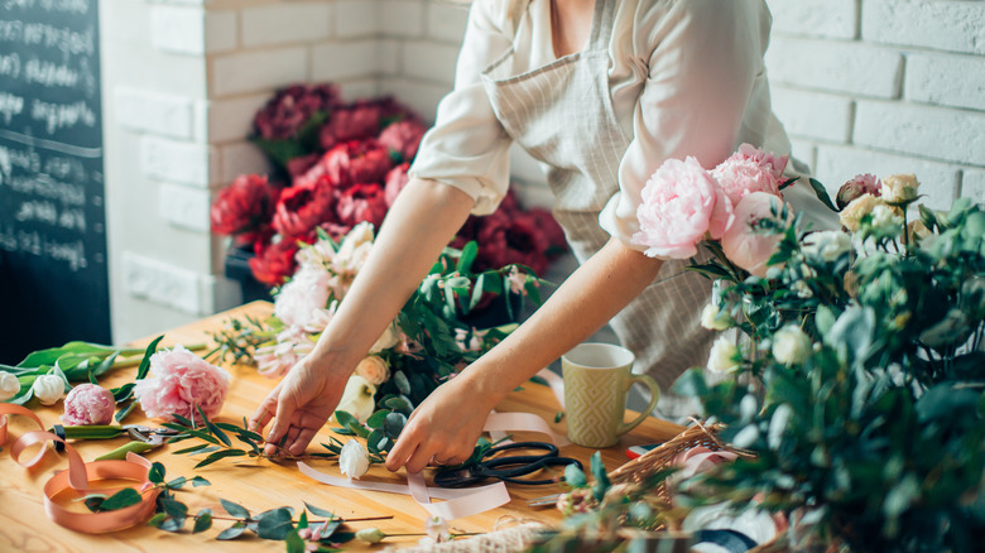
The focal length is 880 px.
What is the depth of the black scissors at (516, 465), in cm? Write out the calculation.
Edge pixels: (437, 469), (582, 465)
True span parallel to the image plane ≈ 16.2 cm
Span in pixels = √((582 − 437)² + (469 − 465)²) = 145 px
Distance = focal length × true span / span in pixels = 880 × 16.2 / 145 = 98.3 cm
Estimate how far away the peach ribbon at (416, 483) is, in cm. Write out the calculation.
Edge pixels: (309, 478), (563, 382)
True span parallel to the image plane ≈ 28.5 cm
Span in pixels = √((563 − 309)² + (478 − 382)²) = 272 px
Distance = focal length × true span / span in pixels = 880 × 28.5 / 272 = 92.2 cm
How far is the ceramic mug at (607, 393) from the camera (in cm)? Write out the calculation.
Edge pixels: (604, 343), (604, 448)
True span parallel to the image plane ≈ 12.4 cm
Span in pixels = 448 − 343 = 105 px
Distance = focal length × true span / span in pixels = 880 × 12.4 / 105 = 103.9 cm
